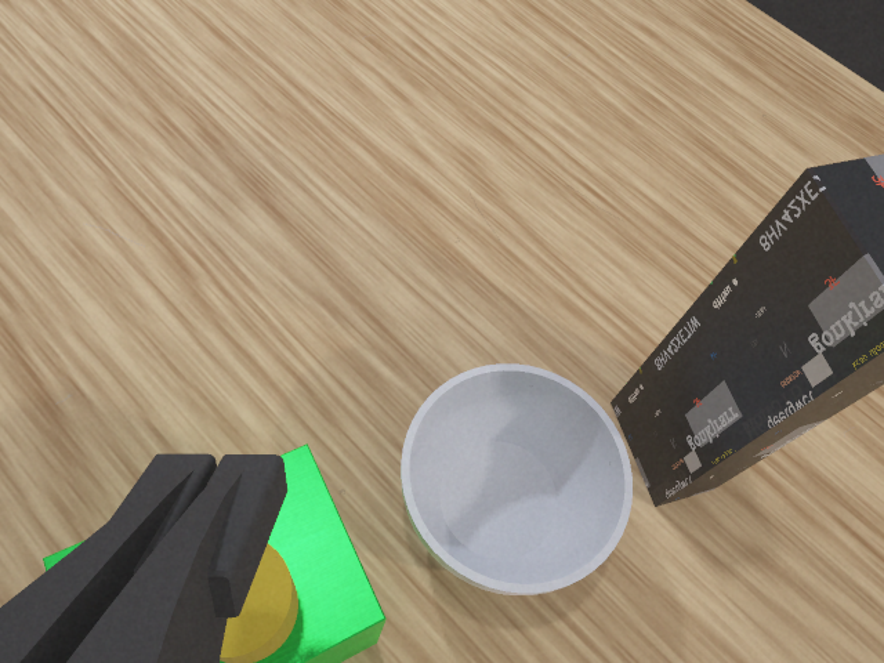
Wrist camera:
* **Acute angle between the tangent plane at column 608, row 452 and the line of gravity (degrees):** 7
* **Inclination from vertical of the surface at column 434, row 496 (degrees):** 41
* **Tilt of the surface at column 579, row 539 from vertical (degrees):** 27
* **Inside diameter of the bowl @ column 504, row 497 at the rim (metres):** 0.08
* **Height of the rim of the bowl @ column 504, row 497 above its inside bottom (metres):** 0.04
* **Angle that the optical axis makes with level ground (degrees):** 61
